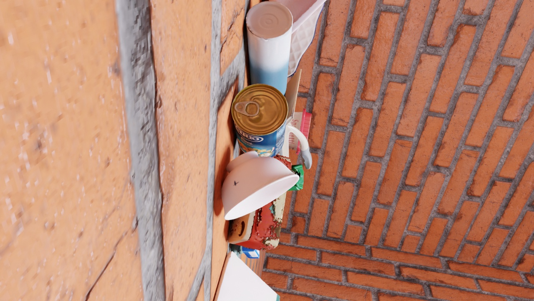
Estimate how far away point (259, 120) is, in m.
0.519
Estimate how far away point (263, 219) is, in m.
0.645
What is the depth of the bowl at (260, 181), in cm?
53.7
